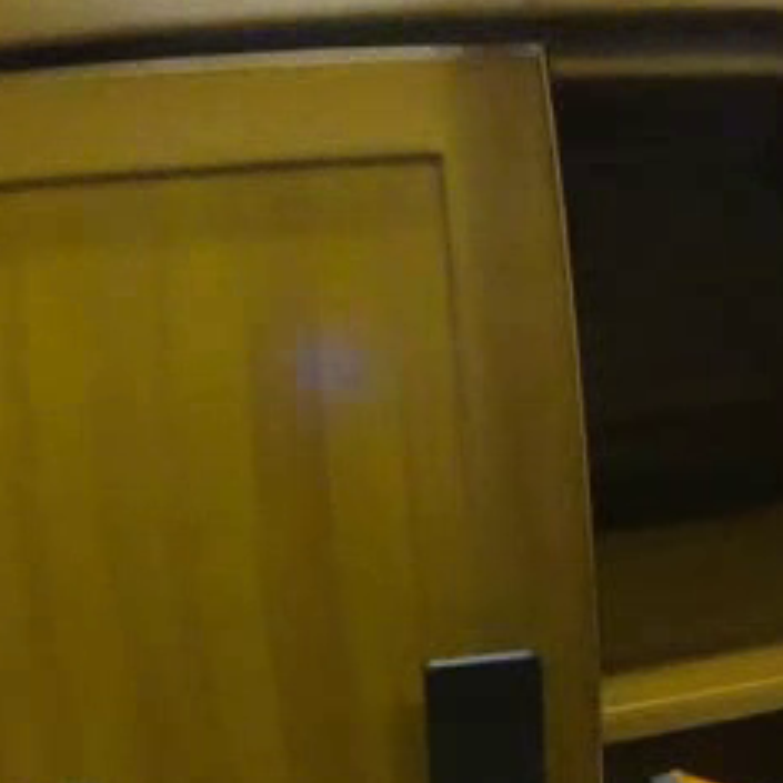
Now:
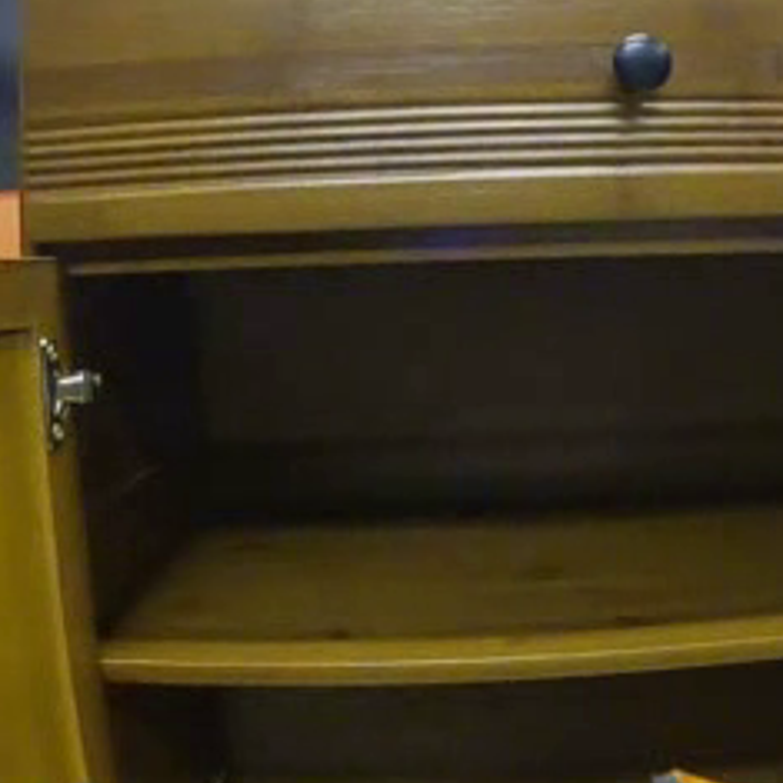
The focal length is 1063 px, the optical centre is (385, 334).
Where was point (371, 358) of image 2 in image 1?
hidden
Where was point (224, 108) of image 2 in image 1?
out of view
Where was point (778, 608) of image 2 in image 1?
out of view
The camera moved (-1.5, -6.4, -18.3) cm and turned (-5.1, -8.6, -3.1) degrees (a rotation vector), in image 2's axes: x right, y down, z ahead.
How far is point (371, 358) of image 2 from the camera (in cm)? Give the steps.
In image 1: hidden, so can't triangulate
Depth by eye ≈ 79.5 cm
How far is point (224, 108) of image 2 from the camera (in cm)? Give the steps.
In image 1: out of view, so can't triangulate
Depth by eye ≈ 44.1 cm
